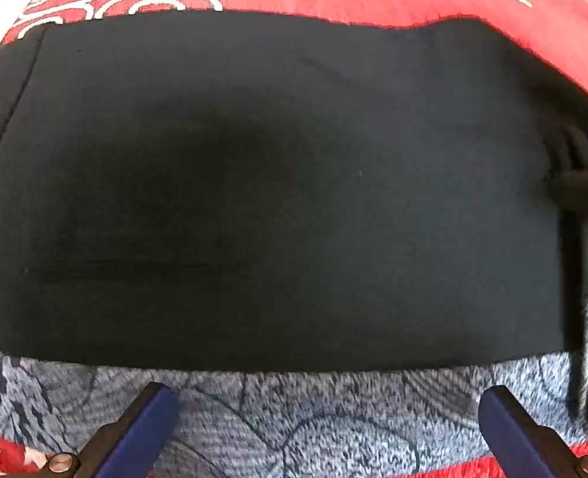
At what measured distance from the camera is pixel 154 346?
0.344ft

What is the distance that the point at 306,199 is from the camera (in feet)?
0.40

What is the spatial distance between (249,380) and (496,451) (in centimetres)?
7.9

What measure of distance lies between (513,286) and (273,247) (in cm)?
9.2

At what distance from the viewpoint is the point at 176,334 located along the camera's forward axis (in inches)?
4.20

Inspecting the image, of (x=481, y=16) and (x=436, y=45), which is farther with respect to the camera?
(x=481, y=16)

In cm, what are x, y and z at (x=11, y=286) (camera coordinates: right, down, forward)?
(-10.2, 1.3, 10.1)

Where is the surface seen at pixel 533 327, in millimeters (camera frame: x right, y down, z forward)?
(94, 33, 117)

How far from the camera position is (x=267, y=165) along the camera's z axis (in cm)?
12.2

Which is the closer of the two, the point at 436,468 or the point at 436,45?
the point at 436,468

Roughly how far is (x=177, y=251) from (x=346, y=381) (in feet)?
0.22

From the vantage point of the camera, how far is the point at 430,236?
122 millimetres

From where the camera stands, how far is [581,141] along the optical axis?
134mm

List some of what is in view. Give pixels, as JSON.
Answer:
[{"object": "grey patterned band", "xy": [263, 421]}]

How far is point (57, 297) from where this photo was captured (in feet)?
0.34

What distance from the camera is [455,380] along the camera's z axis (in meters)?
0.11

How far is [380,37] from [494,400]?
0.15m

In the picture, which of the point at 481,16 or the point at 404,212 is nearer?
the point at 404,212
